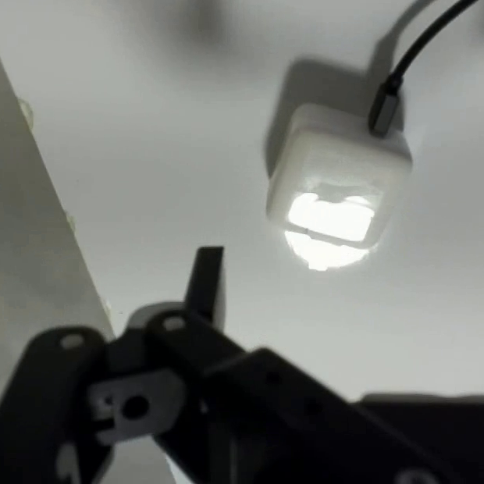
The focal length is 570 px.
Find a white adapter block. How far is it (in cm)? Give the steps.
Pixel: (343, 169)
Edge pixels: (318, 241), (360, 116)
Size in pixels = sqrt((360 - 318)^2 + (241 - 116)^2) = 132 px
Real size ≈ 4.7 cm
Distance from the camera = focal length * real size / size in pixels = 570 * 4.7 / 132 = 20.3 cm
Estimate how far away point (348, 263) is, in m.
0.256
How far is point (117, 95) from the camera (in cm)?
22.3
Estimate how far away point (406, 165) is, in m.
0.195
